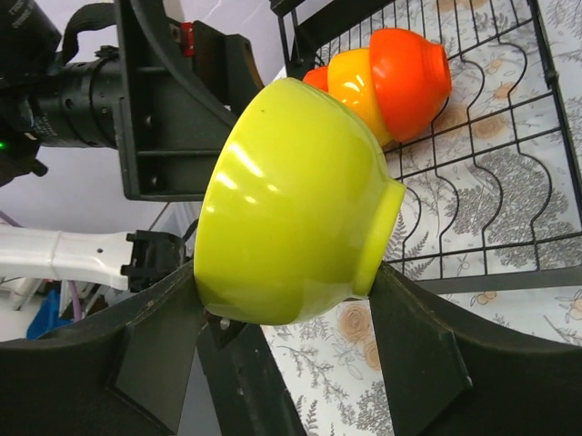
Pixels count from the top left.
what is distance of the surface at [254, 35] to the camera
65 centimeters
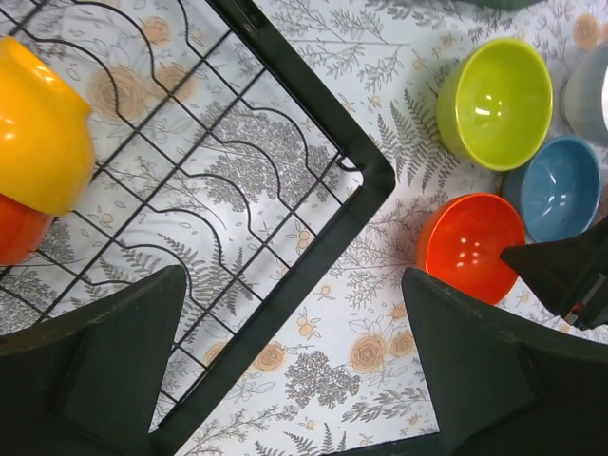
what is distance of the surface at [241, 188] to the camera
32 centimeters
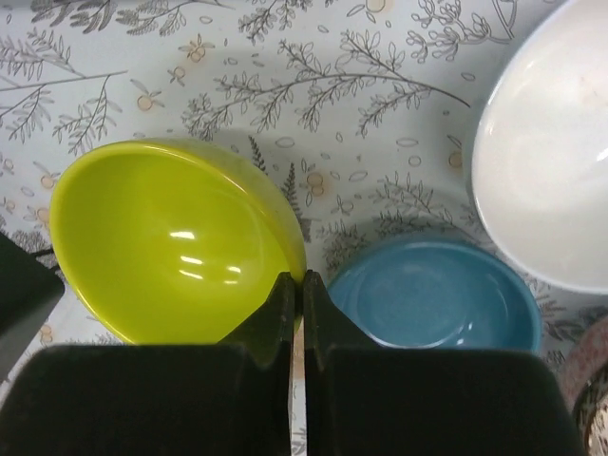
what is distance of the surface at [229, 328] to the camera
19 centimeters
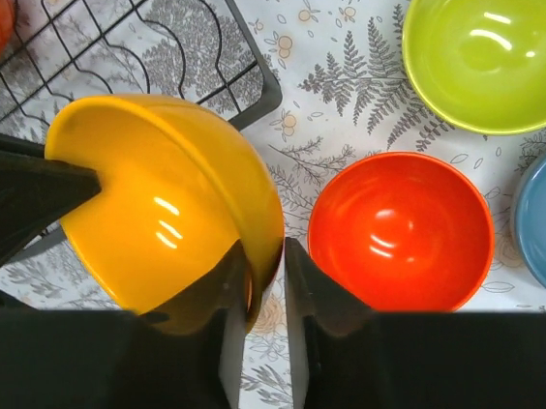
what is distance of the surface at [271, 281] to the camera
14 centimeters
